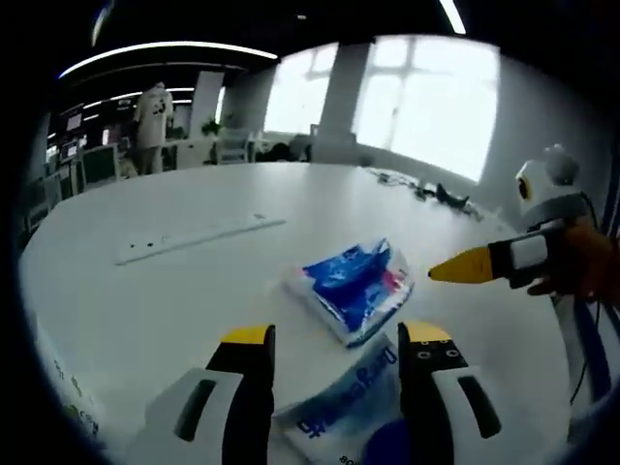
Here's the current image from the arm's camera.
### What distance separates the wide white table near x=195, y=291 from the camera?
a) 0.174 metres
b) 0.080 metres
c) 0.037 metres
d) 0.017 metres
a)

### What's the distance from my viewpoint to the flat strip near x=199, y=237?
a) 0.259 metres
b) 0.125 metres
a)

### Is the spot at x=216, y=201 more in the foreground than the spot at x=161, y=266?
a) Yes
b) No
b)

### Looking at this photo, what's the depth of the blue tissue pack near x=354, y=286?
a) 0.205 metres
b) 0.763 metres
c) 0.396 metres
a)

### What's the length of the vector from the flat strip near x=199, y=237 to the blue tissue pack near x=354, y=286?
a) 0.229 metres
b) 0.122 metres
a)

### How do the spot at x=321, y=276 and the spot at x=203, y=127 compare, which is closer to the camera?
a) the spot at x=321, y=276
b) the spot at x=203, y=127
a)

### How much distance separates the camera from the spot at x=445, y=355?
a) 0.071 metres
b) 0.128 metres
a)

